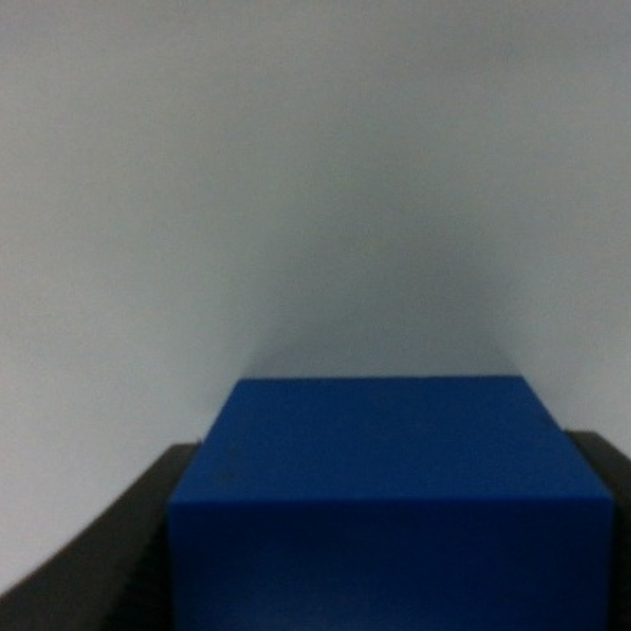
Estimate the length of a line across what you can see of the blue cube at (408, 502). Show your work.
Real span ~ 5.4 cm
Endpoints: (170, 502), (612, 502)
Span in pixels = 612 - 170 = 442 px
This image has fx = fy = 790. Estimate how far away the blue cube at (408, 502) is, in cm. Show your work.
Distance = focal length * real span / span in pixels = 790 * 5.4 / 442 = 9.7 cm
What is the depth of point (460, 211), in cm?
13.3
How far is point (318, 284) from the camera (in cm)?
13.5
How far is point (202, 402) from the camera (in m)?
0.139
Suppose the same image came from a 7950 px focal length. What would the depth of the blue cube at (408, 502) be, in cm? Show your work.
Distance = focal length * real span / span in pixels = 7950 * 5.4 / 442 = 97.1 cm
